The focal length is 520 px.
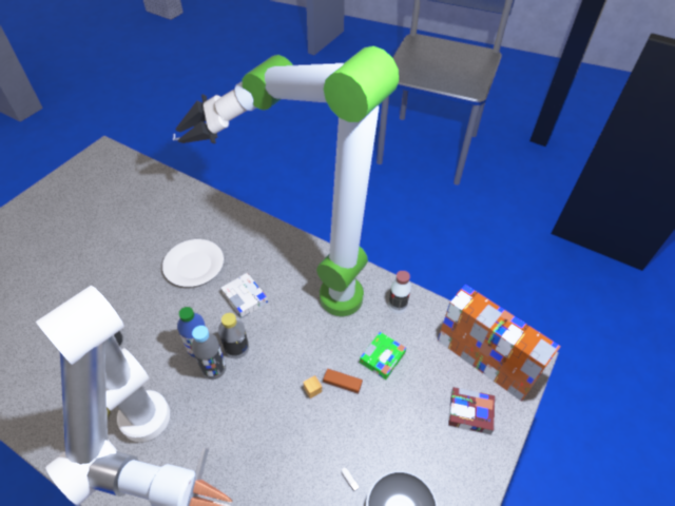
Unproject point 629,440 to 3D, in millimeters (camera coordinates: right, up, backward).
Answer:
(938, -602, -1658)

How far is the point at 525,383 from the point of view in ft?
3.43

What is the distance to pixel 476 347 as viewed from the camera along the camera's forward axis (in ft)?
3.59

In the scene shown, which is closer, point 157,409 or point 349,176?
point 349,176

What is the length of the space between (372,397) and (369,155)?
52.6 cm

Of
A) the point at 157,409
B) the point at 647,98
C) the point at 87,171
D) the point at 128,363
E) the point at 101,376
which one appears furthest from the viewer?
the point at 647,98

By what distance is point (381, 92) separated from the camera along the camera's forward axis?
2.500 ft

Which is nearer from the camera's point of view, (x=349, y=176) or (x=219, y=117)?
(x=349, y=176)

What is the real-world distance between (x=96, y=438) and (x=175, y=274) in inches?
23.24

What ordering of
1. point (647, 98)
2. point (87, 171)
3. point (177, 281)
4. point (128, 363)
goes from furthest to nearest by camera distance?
point (647, 98) → point (87, 171) → point (177, 281) → point (128, 363)

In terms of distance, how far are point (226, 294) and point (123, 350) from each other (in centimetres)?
34.0

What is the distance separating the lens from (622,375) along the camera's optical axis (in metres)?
1.80

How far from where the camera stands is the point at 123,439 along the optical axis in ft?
3.41

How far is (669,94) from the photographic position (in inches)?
63.01

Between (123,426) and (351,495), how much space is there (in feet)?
1.53

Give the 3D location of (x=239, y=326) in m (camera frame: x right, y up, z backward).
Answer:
(-0.207, -0.156, -1.094)

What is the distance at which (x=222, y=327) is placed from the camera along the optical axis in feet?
3.57

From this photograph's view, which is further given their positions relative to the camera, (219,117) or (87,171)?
(87,171)

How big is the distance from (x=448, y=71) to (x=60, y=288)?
169.6 cm

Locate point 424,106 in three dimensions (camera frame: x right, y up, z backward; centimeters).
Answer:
(47.0, 79.0, -278.6)

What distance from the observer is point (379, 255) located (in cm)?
213.0

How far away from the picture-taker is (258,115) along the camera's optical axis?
2.72 meters

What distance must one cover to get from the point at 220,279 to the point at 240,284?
71 millimetres
